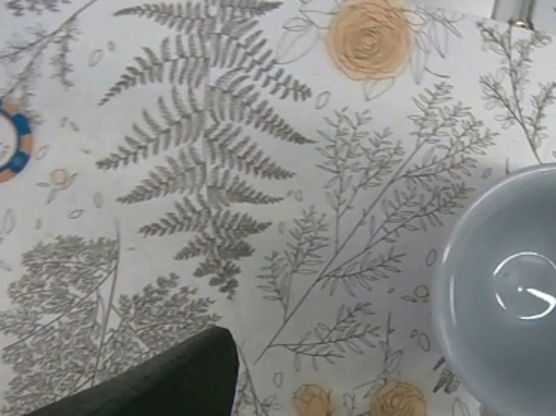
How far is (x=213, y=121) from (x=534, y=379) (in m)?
0.190

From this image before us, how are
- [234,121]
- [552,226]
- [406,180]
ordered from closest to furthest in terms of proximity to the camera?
[552,226]
[406,180]
[234,121]

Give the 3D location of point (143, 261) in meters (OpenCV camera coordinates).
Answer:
(-0.061, 0.026, 0.324)

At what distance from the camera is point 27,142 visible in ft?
1.112

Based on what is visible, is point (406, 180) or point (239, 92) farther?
point (239, 92)

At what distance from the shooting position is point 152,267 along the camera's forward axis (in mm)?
323

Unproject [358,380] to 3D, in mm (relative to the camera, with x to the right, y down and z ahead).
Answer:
(37, 81, 297)

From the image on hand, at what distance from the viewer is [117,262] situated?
32.7 centimetres

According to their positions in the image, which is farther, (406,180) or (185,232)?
(185,232)

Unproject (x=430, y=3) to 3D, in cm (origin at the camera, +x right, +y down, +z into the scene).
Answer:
(7.5, -10.1, 32.0)

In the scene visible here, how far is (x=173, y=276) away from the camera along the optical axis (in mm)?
321

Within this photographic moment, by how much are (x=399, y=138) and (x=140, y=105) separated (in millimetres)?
123

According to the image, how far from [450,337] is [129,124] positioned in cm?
19.6

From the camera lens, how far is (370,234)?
0.302m

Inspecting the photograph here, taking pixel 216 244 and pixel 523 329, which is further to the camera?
pixel 216 244

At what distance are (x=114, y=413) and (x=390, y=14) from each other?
0.254m

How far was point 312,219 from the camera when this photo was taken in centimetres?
30.9

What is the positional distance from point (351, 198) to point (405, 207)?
0.026 meters

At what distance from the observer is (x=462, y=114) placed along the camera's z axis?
0.297 meters

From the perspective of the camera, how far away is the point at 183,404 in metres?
0.122

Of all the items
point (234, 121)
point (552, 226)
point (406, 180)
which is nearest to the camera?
point (552, 226)

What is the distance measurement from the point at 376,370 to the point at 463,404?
0.044 m

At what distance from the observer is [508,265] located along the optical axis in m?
0.262
